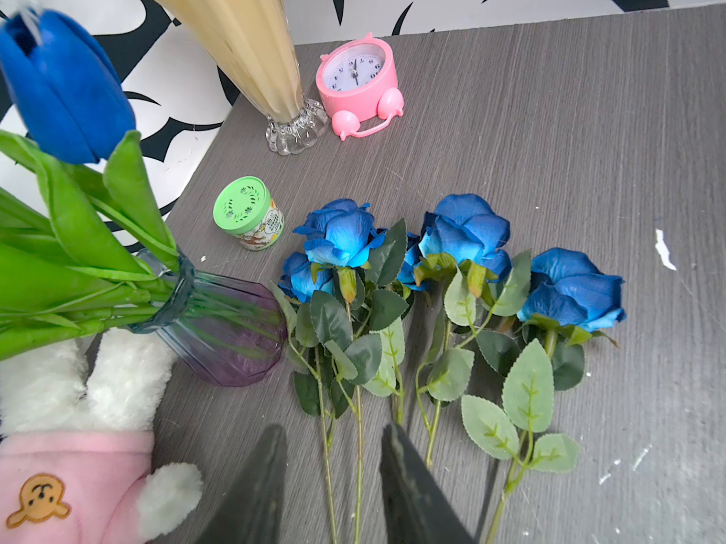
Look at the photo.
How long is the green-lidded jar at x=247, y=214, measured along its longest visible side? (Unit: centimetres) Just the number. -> 8.4
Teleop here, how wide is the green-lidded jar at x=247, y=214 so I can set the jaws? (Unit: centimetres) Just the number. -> 5.9
